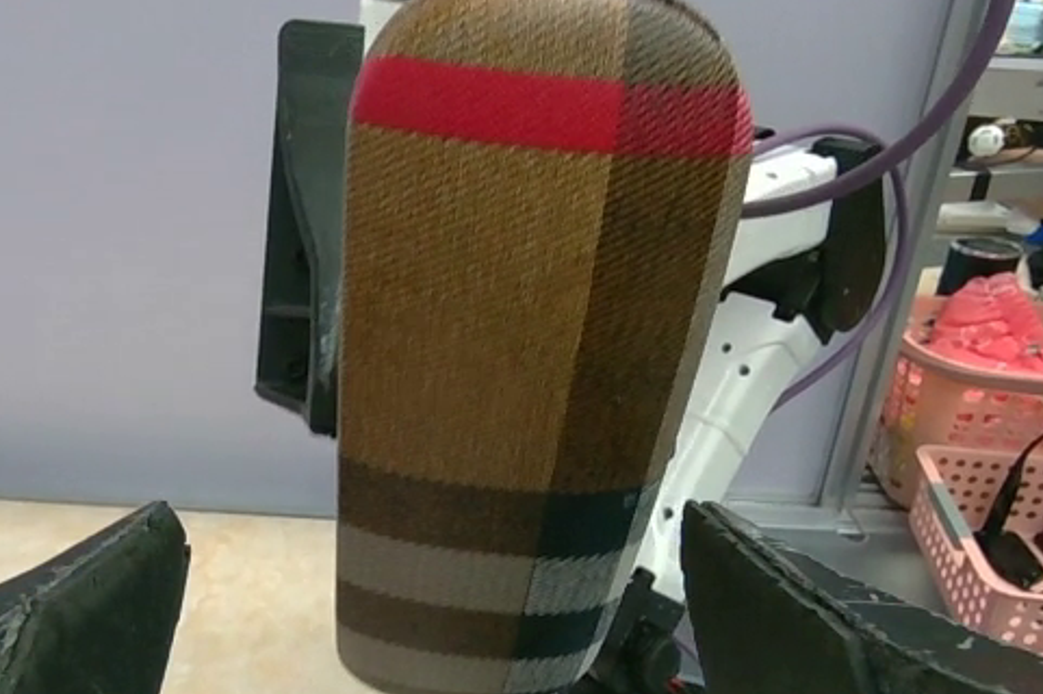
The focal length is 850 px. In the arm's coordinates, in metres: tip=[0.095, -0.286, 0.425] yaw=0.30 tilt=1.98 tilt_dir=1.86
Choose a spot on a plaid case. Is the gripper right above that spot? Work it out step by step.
Plaid case: at (554, 126)
Spot straight below the gripper: (432, 524)
Error right in the picture ≈ 0.019 m
Error up in the picture ≈ -0.004 m
Picture right, in the arm's axes = (cos(yaw), sin(yaw)) = (cos(0.30), sin(0.30)) = (0.955, 0.296)
Picture up, in the arm's axes = (-sin(yaw), cos(yaw)) = (-0.296, 0.955)
Move = error right × picture right + error up × picture up = 0.019 × (0.955, 0.296) + (-0.004) × (-0.296, 0.955) = (0.019, 0.002) m
New position = tip + move = (0.095, -0.286) + (0.019, 0.002) = (0.114, -0.284) m
Distance to move = √(0.019² + 0.002²) = 0.019 m
Lined up (within 0.02 m)? 0.019 < 0.02, so yes
